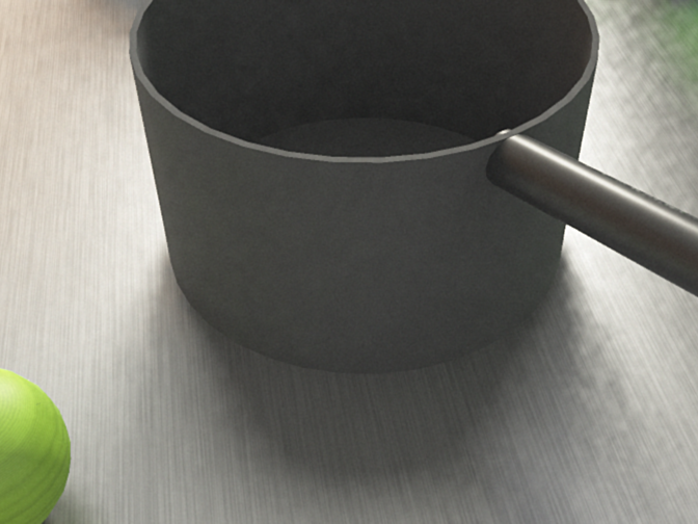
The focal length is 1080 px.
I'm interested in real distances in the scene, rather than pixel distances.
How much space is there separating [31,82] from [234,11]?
0.171 metres

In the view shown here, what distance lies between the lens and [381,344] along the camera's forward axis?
0.456 metres

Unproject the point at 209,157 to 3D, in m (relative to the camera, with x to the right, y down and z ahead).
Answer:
(-0.053, -0.040, 0.413)

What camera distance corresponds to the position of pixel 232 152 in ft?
1.325

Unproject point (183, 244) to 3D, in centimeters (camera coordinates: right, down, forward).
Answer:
(-7.2, -0.7, 47.2)

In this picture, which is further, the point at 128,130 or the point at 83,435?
the point at 128,130

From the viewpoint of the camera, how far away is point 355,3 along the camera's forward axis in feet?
1.849

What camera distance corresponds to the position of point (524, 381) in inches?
18.27

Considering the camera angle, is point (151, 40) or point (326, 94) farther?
point (326, 94)

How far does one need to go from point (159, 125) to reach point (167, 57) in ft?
0.287

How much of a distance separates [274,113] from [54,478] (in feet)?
0.872

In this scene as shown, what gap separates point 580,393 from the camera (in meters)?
0.458

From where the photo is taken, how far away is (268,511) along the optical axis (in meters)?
0.416

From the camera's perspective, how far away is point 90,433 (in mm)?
446

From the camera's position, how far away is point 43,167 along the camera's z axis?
1.914 feet

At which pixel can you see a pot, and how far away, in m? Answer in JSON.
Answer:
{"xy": [406, 220], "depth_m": 0.410}

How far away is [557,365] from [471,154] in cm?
12.1
